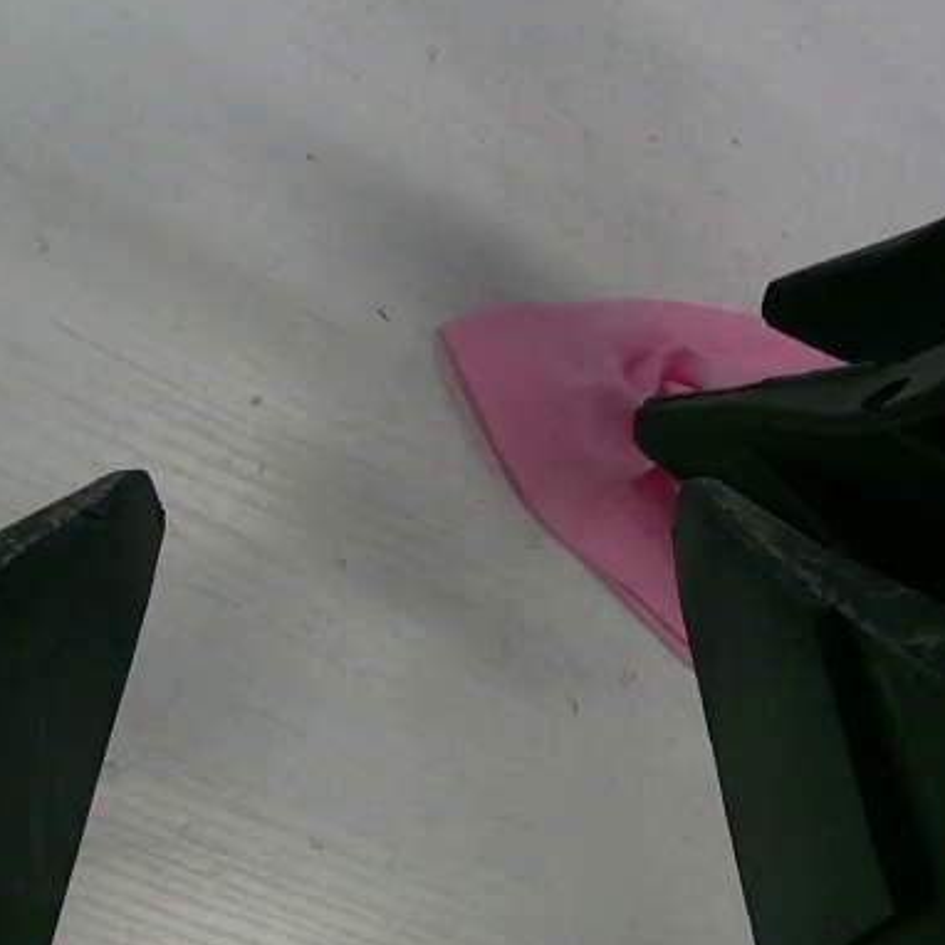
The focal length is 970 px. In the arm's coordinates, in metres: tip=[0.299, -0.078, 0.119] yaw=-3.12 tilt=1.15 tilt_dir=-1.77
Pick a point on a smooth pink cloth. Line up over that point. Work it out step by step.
Smooth pink cloth: at (555, 374)
Where the gripper would land: (237, 536)
Error right in the picture: about 0.088 m
Error up in the picture: about 0.049 m
Picture right, in the arm's axes = (cos(yaw), sin(yaw)) = (cos(-3.12), sin(-3.12)) = (-1.000, -0.022)
Picture up, in the arm's axes = (-sin(yaw), cos(yaw)) = (0.022, -1.000)
Move = error right * picture right + error up * picture up = 0.088 * (-1.000, -0.022) + 0.049 * (0.022, -1.000) = (-0.087, -0.051) m
Target = tip + move = (0.299, -0.078) + (-0.087, -0.051) = (0.212, -0.129) m
Distance to move = sqrt((-0.087)^2 + (-0.051)^2) = 0.101 m
Lined up to begin with (within 0.02 m)? 0.101 >= 0.02, so no
